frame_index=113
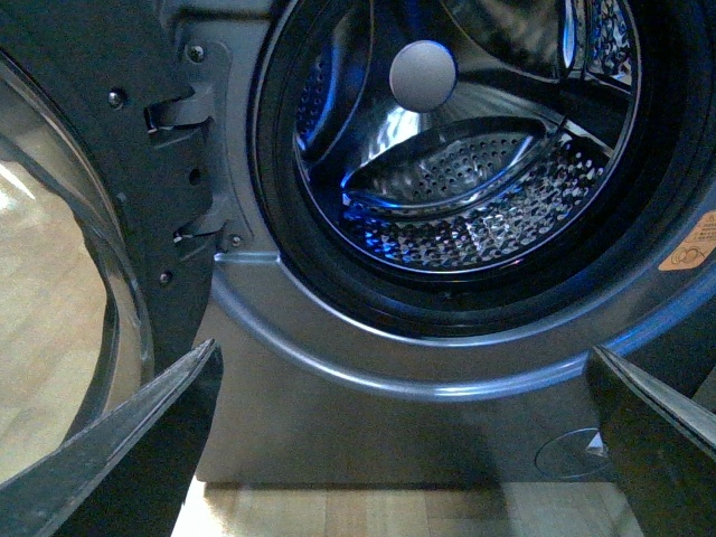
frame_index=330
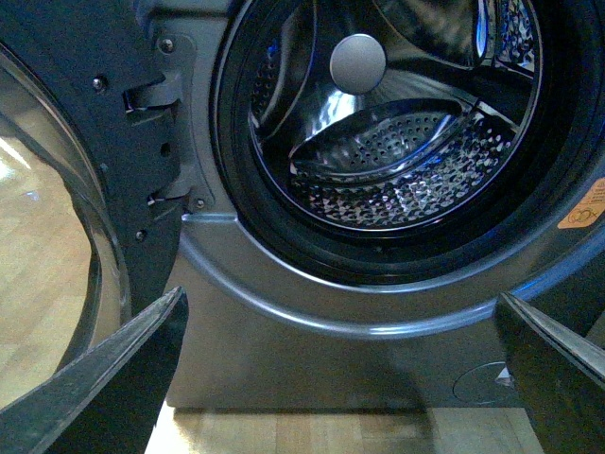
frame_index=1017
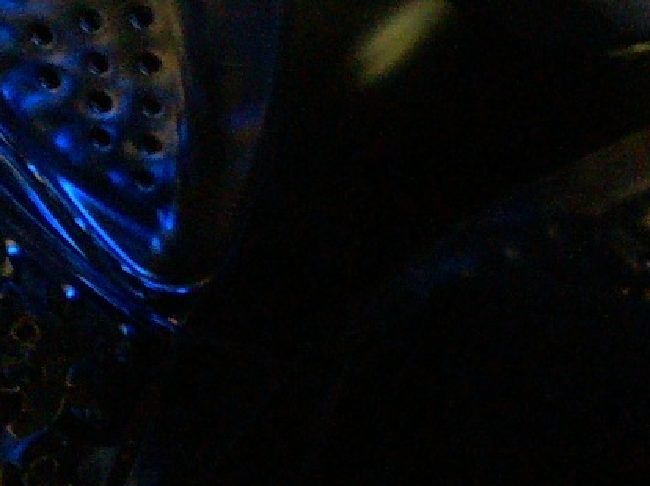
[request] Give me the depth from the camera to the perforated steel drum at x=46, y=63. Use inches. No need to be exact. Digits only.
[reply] 9
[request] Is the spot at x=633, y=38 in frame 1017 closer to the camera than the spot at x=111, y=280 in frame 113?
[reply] Yes.
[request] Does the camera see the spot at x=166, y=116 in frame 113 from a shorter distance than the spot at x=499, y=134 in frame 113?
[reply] Yes.
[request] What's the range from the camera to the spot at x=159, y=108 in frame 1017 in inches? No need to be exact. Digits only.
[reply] 10
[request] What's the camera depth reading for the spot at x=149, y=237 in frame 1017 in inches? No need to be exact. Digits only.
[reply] 11
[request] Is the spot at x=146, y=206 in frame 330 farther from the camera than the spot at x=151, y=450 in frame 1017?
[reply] Yes.
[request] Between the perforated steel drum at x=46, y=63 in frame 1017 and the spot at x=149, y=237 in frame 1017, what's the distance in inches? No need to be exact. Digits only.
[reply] 3
